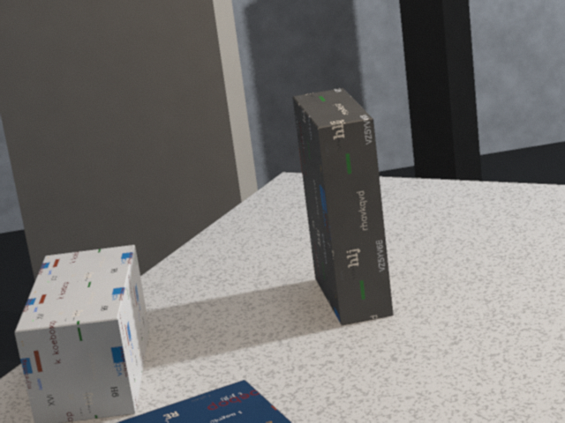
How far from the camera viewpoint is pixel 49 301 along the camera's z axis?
0.875 m

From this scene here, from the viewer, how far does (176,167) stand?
2.062m

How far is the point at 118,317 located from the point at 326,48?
2.631 meters

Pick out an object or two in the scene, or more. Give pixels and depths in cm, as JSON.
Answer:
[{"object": "box", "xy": [84, 336], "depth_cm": 83.8}]

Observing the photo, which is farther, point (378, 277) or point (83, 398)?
point (378, 277)

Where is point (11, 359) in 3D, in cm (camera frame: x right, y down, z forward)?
(-57.6, 31.5, 267.8)

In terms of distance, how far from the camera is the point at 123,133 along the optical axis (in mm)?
2086

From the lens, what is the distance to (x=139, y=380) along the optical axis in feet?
2.935

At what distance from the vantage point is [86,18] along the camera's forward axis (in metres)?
2.034

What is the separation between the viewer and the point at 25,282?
121.35 inches

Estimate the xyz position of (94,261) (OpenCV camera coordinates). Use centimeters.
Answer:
(-14.1, 3.7, 93.8)

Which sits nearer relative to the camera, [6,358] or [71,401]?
[71,401]

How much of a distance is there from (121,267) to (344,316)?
0.562 feet

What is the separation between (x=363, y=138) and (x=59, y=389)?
0.277 m

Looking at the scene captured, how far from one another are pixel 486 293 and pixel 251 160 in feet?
3.623

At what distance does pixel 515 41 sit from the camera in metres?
3.477

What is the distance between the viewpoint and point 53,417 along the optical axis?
858mm

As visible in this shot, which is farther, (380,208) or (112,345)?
(380,208)
